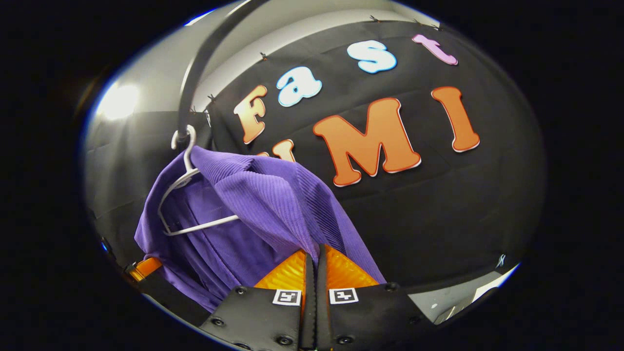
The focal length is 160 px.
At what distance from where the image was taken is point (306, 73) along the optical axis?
647 millimetres

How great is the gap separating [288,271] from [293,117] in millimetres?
740

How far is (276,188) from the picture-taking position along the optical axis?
0.426ft

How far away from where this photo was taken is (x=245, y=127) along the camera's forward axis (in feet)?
2.752

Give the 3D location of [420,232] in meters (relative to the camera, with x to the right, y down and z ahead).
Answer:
(0.523, 0.295, 0.591)

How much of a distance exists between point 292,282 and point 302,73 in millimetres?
915

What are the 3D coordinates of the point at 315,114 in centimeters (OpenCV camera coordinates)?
(0.7, -33.1, 65.5)

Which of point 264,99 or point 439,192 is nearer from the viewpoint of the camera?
point 439,192

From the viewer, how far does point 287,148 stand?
29.02 inches

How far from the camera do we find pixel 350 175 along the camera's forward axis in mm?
660

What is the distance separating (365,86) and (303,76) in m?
0.335

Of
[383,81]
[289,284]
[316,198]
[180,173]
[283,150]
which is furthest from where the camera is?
[283,150]

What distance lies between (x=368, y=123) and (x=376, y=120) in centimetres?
3.8

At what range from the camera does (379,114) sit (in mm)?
544

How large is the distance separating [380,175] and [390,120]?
262mm

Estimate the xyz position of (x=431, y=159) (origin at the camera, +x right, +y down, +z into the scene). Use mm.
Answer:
(474, -90, 498)

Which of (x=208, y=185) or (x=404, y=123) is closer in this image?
(x=208, y=185)

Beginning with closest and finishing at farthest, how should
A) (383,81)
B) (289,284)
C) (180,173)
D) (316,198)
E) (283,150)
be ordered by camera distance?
1. (289,284)
2. (316,198)
3. (180,173)
4. (383,81)
5. (283,150)

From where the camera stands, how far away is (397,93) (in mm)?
486

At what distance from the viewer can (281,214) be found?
12.4cm

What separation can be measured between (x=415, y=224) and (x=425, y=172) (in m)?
0.280

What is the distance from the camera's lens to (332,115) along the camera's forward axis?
2.046ft
